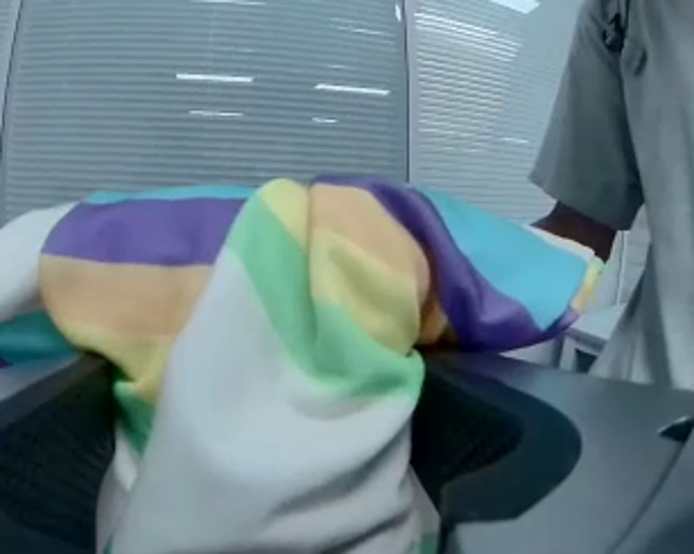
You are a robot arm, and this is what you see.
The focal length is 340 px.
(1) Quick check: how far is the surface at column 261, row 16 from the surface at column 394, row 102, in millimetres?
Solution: About 421 millimetres, straight-line.
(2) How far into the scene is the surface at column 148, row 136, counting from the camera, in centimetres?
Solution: Depth: 64.5 centimetres.
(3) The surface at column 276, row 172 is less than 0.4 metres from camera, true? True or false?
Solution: False.
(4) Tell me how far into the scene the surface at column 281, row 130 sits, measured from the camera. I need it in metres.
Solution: That's 0.758 metres.
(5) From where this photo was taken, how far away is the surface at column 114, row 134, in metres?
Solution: 0.612 metres or so.
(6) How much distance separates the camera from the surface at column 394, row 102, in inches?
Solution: Maybe 33.4 inches.
